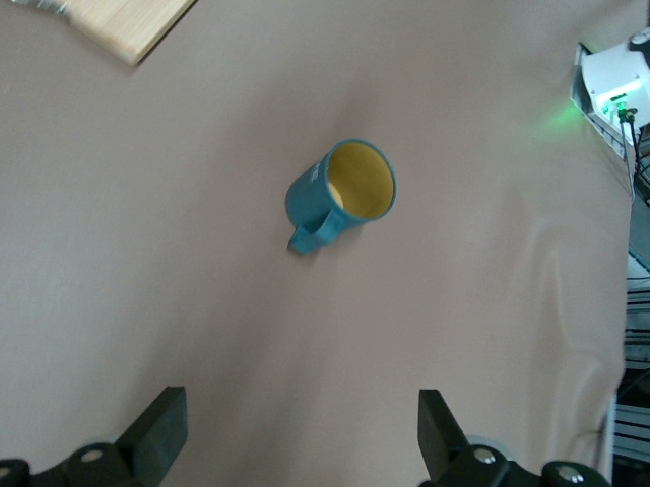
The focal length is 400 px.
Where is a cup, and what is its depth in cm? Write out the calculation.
Pixel: (346, 192)
Endpoints: (288, 216), (389, 165)
Apparent size = √((389 − 288)² + (216 − 165)²) = 113 px
Real size ≈ 11.9 cm
Distance = focal length × real size / apparent size = 400 × 11.9 / 113 = 42.1 cm
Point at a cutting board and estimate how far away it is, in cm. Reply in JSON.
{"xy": [127, 25], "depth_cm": 36.8}
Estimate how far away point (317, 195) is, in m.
0.37
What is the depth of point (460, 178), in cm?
59.7
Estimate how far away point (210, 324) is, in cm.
37.3
